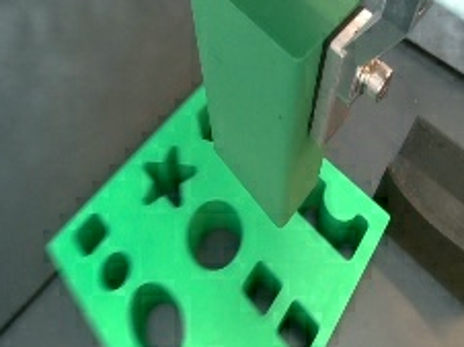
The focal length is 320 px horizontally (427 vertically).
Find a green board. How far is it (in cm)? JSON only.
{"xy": [136, 245], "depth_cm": 29.4}
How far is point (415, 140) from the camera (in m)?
0.376
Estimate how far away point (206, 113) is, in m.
0.379
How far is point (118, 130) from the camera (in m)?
0.359
